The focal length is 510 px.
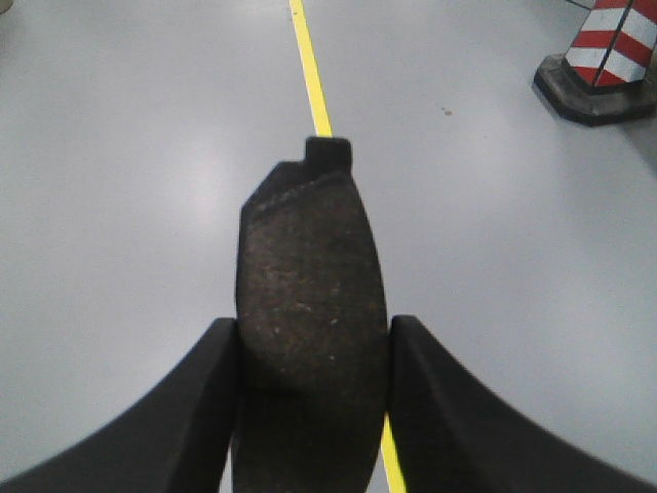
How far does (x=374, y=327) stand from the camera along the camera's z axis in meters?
0.133

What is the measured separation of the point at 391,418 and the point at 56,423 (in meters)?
1.250

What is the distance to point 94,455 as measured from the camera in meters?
0.079

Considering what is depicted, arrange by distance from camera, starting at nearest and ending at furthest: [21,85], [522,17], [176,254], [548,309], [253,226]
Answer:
[253,226], [548,309], [176,254], [21,85], [522,17]

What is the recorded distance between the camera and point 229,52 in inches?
81.47

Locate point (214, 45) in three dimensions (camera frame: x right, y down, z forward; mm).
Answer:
(-426, -745, 2108)

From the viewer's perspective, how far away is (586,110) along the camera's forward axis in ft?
5.556

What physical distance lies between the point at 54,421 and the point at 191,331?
353 mm

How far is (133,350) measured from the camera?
1.252m

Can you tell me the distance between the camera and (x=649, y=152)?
163.2 centimetres

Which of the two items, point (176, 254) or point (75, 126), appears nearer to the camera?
point (176, 254)

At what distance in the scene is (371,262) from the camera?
0.137m

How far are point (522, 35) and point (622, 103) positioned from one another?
0.555 m

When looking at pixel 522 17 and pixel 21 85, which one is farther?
pixel 522 17

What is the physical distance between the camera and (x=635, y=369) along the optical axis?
3.885 feet

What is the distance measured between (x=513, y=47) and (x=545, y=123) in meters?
0.462

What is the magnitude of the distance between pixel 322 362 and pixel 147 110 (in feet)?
6.199

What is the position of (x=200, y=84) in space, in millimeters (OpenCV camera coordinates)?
(-445, -537, 1944)

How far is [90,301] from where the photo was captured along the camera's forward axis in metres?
1.348

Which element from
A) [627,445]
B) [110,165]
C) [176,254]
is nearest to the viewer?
[627,445]

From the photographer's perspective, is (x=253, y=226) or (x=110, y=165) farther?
(x=110, y=165)

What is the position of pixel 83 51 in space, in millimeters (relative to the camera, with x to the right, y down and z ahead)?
(-972, -721, 2121)

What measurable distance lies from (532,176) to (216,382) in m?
1.641
